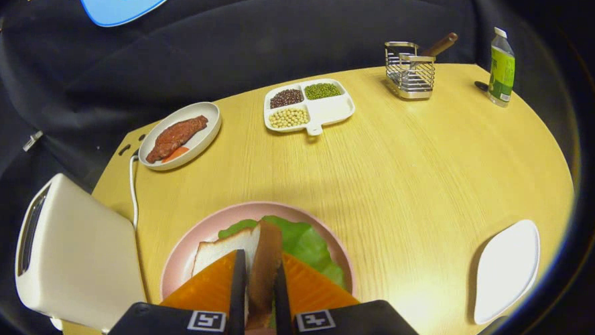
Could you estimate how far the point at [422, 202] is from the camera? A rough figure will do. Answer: 23 cm
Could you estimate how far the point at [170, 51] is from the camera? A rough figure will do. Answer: 40 cm
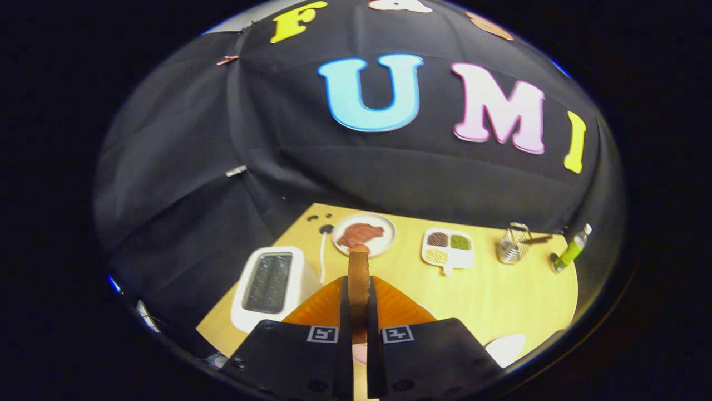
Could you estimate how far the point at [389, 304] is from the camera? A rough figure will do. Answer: 10 cm
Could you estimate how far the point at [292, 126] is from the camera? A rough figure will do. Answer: 61 cm
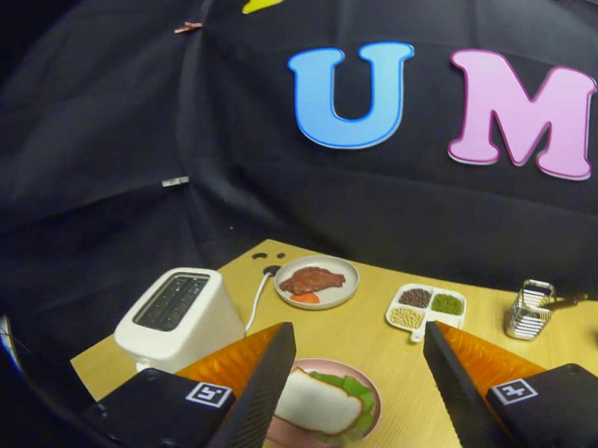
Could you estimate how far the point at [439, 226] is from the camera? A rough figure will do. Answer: 58 cm
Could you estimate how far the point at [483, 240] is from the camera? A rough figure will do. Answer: 53 cm
